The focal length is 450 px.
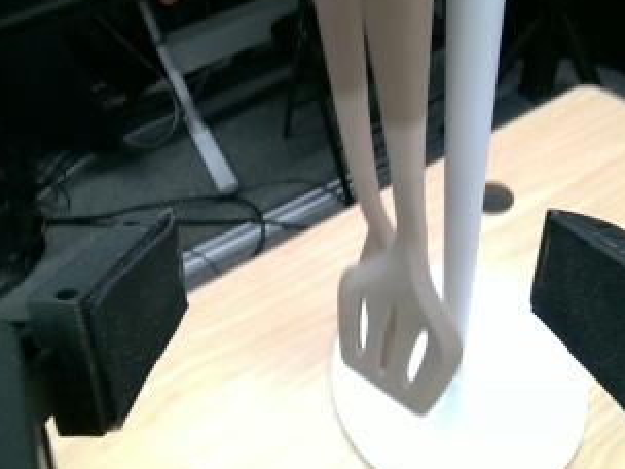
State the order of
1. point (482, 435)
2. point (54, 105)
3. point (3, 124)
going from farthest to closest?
1. point (3, 124)
2. point (54, 105)
3. point (482, 435)

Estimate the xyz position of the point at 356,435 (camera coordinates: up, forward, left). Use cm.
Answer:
(-16.3, 36.1, -3.6)

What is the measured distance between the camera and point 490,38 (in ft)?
0.516

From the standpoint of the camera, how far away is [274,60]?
6.675ft

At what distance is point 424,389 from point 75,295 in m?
0.216

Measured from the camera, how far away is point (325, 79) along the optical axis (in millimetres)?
1180

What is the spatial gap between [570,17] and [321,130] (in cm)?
86.7

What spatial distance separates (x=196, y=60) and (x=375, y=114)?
672 millimetres

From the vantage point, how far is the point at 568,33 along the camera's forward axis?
4.351 feet

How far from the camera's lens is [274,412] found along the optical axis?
39.4cm

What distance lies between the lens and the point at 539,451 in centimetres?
32.9

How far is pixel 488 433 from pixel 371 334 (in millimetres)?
169

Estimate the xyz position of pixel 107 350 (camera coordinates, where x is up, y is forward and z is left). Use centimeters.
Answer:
(-1.8, 7.2, 3.2)

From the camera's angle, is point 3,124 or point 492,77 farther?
point 3,124

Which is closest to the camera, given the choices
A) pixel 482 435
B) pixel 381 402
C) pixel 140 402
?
pixel 482 435

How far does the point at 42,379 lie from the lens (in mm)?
67

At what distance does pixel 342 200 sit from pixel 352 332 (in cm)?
117.6

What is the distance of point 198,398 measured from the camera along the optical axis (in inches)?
16.32

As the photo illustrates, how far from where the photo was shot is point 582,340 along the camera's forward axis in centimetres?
8.7

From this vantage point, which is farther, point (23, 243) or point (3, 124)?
point (3, 124)

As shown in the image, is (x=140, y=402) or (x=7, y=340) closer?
(x=7, y=340)

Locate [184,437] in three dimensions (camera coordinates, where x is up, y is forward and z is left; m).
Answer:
(-0.177, 0.393, 0.112)

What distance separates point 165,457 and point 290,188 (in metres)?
1.167
